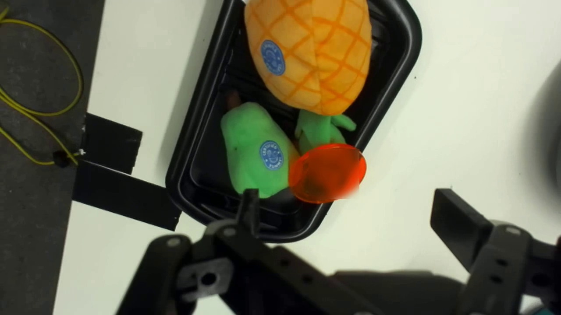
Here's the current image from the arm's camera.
Along the camera's viewing axis, the tray is 25.2cm out.
A gripper closing on the disc needs an opening of about 7.0cm.
